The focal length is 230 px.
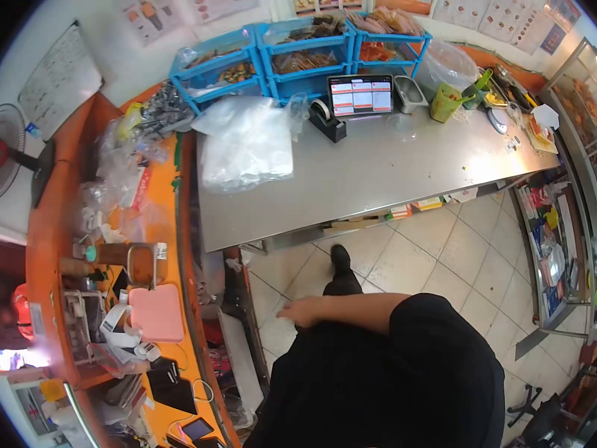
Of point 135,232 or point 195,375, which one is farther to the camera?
point 135,232

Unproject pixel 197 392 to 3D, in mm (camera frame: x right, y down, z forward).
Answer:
(-393, 627, 633)

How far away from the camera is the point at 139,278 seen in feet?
2.32

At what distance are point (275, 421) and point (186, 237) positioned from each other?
0.69m

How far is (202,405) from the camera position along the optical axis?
2.020 ft

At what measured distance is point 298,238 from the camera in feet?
4.84

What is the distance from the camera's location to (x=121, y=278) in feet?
2.64

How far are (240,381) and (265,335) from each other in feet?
1.69

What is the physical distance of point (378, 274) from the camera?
1.48 meters

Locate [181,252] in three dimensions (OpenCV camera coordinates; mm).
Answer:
(-435, 101, 768)

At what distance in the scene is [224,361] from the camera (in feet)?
3.47

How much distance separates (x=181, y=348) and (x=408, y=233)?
4.939 feet

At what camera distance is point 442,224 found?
1430mm

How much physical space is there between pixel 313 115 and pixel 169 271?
78.8cm

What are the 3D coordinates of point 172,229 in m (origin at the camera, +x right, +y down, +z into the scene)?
(-0.478, 0.017, 0.779)

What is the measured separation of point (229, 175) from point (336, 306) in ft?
1.78

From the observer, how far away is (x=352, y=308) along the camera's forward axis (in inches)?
18.26

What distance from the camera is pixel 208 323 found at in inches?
49.06

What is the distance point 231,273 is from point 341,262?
739mm
